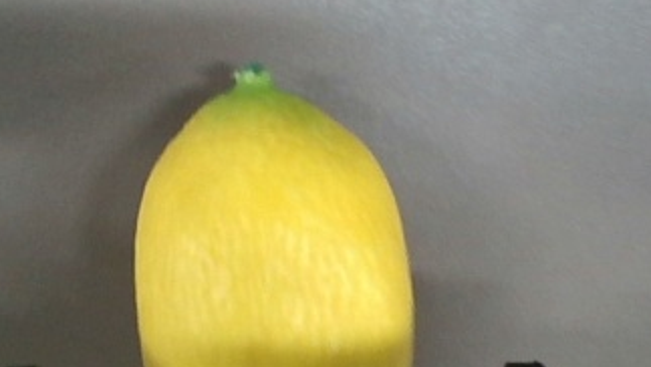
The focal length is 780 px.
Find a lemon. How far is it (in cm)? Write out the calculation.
Position in the image: (271, 251)
Edge pixels: (136, 278), (410, 278)
Span in the image = 410 - 136 = 274 px
Physical span ≈ 5.5 cm
Distance from the camera = focal length · physical span / span in the image = 780 · 5.5 / 274 = 15.7 cm
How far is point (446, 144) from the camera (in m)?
0.201
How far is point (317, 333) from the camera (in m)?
0.144
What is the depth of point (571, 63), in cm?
20.1
